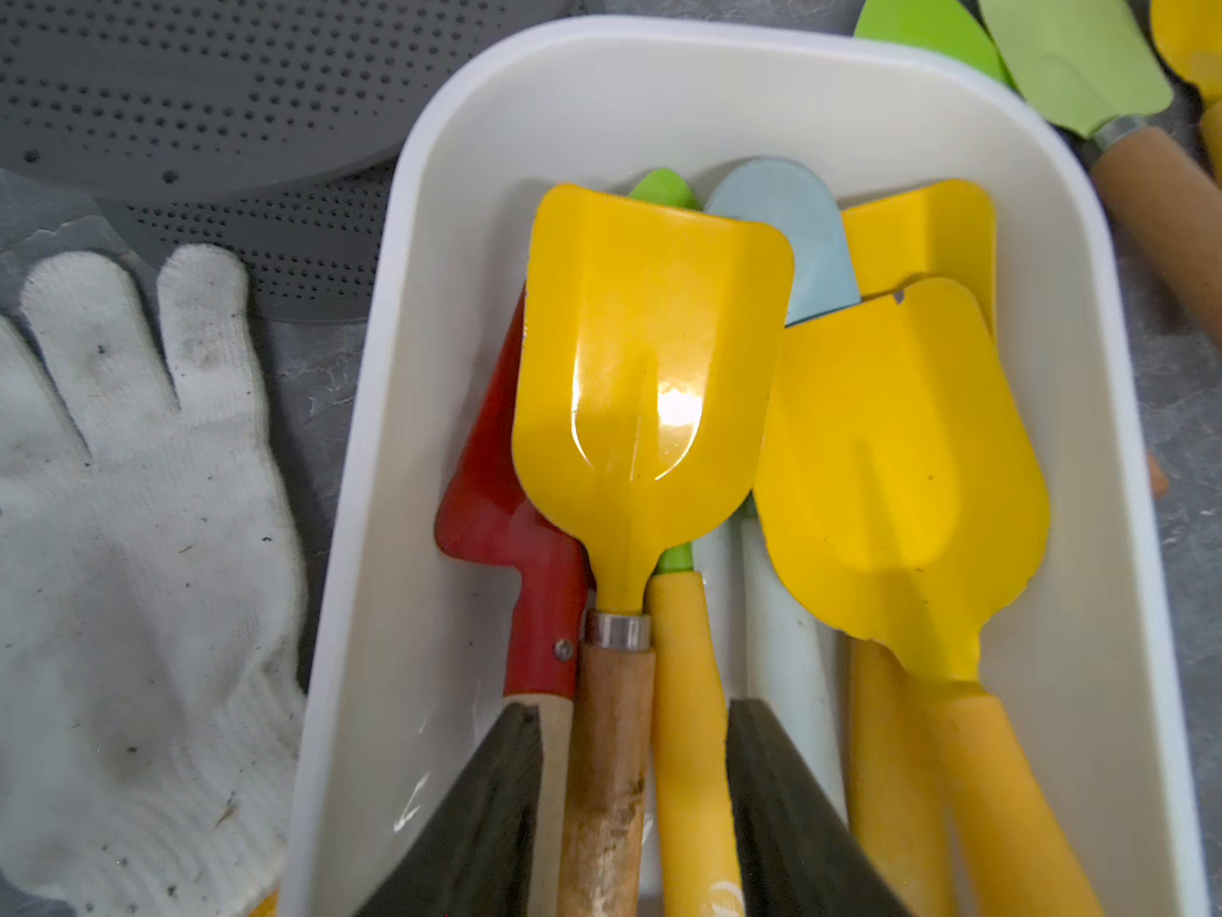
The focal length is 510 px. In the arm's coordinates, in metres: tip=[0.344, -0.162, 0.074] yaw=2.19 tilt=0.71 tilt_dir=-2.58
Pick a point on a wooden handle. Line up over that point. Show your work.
Wooden handle: pixel (611, 750)
Going straight down, the gripper lands at: (620, 694)
Offset right in the picture ≈ -0.002 m
Offset up in the picture ≈ -0.012 m
Picture right, in the arm's axes = (cos(yaw), sin(yaw)) = (cos(2.19), sin(2.19)) = (-0.580, 0.814)
Picture up, in the arm's axes = (-sin(yaw), cos(yaw)) = (-0.814, -0.580)
Move = offset right · picture right + offset up · picture up = -0.002 · (-0.580, 0.814) + (-0.012) · (-0.814, -0.580) = (0.011, 0.005) m
New position = tip + move = (0.344, -0.162) + (0.011, 0.005) = (0.355, -0.157) m
Length of the move = √(0.011² + 0.005²) = 0.012 m
Already lined up (within 0.02 m)? 0.012 < 0.02, so yes
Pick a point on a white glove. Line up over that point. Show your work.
White glove: pixel (85, 516)
Going straight down, the gripper lands at: (620, 694)
Offset right in the picture ≈ -0.156 m
Offset up in the picture ≈ 0.041 m
Picture right, in the arm's axes = (cos(yaw), sin(yaw)) = (cos(2.19), sin(2.19)) = (-0.580, 0.814)
Picture up, in the arm's axes = (-sin(yaw), cos(yaw)) = (-0.814, -0.580)
Move = offset right · picture right + offset up · picture up = -0.156 · (-0.580, 0.814) + 0.041 · (-0.814, -0.580) = (0.057, -0.151) m
New position = tip + move = (0.344, -0.162) + (0.057, -0.151) = (0.401, -0.313) m
Length of the move = √(0.057² + (-0.151)²) = 0.161 m
Already lined up (within 0.02 m)? 0.161 ≥ 0.02, so no
